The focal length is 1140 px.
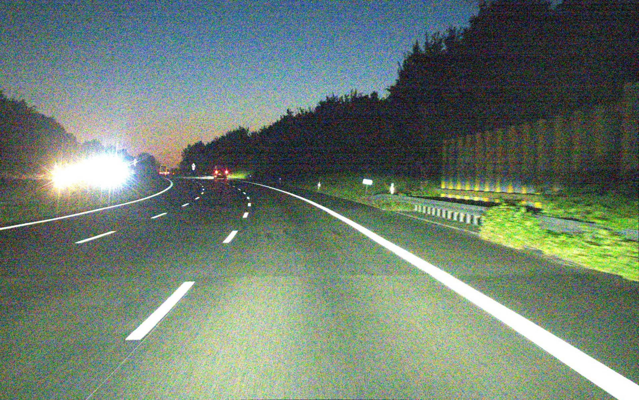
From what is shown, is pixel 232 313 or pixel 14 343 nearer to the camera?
pixel 14 343

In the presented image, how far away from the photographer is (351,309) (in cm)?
1372

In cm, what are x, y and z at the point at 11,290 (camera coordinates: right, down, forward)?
(-433, 132, 1614)

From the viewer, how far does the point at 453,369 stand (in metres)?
9.27

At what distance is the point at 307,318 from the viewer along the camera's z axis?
1277 cm

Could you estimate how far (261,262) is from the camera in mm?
21607

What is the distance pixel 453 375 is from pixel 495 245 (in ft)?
58.5

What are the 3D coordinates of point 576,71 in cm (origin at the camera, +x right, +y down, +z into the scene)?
(1007, -480, 4435)

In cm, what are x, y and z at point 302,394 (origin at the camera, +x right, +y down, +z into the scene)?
(-11, 144, 833)

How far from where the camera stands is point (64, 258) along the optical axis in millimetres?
22927

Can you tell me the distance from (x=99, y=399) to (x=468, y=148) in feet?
130

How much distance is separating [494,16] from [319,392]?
56146mm

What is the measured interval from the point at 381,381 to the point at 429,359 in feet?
4.05

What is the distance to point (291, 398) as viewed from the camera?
8.08 meters

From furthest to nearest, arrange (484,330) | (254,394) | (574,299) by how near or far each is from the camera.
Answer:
(574,299), (484,330), (254,394)

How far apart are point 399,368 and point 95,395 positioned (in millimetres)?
2609

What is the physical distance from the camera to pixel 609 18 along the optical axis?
2997 cm

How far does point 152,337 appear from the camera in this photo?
11203 mm

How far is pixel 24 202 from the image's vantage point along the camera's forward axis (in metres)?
45.7

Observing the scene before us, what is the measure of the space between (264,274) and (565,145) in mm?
14336

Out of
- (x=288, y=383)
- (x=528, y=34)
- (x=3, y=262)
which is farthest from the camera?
(x=528, y=34)

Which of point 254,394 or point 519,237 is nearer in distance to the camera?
point 254,394

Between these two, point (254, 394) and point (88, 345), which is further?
point (88, 345)
